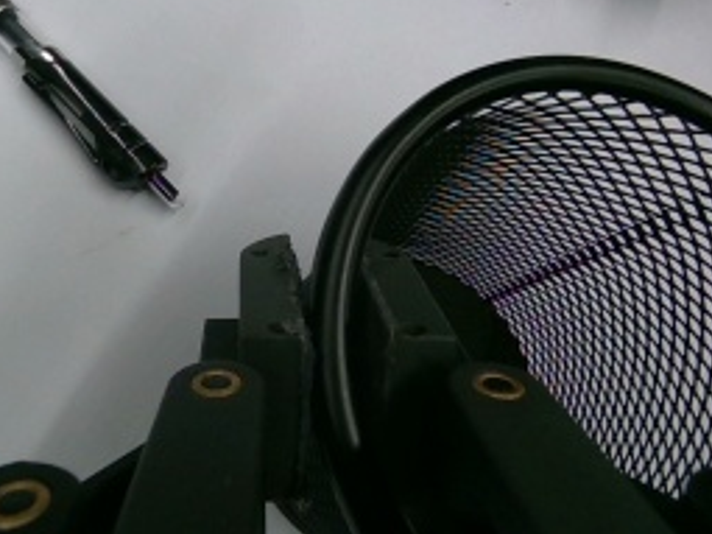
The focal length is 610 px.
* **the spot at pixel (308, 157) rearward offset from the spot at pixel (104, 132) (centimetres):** 2.8
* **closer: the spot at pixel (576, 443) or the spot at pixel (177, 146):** spot at pixel (576, 443)
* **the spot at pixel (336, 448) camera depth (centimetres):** 8.1
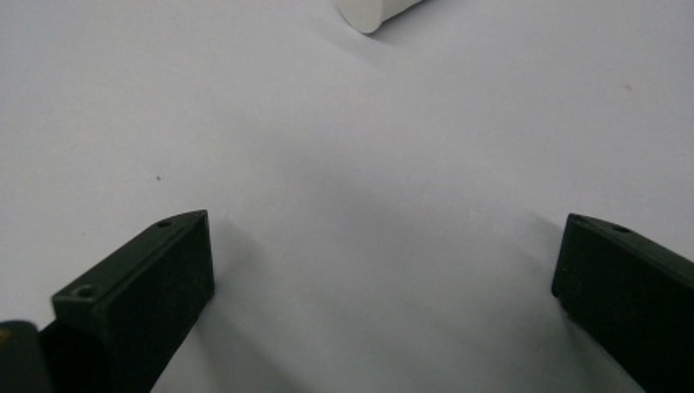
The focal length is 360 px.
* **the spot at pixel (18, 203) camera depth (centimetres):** 10.9
